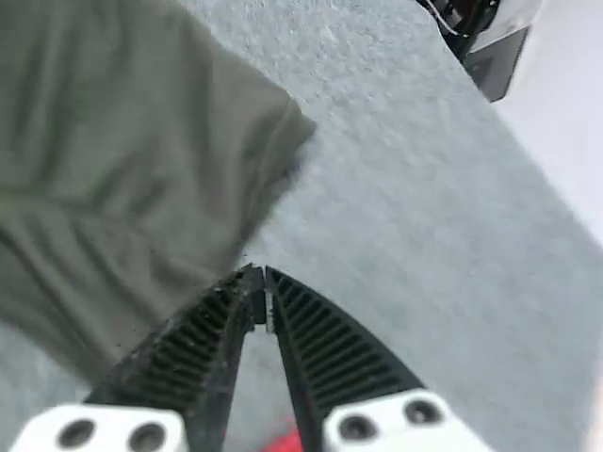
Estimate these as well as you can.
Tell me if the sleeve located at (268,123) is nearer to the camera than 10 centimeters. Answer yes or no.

no

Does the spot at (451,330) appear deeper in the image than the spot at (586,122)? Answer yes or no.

no

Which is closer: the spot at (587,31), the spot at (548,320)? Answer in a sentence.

Between the spot at (548,320) and the spot at (587,31), the nearer to the camera turns out to be the spot at (548,320).

